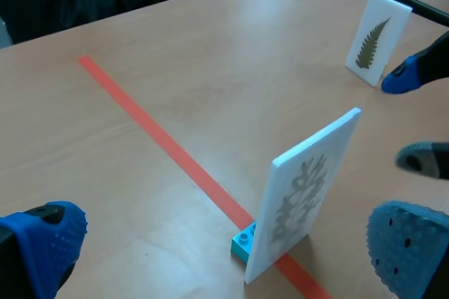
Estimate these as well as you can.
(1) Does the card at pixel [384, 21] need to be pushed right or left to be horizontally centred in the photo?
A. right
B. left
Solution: B
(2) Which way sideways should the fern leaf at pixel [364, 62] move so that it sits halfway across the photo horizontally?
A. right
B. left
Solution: B
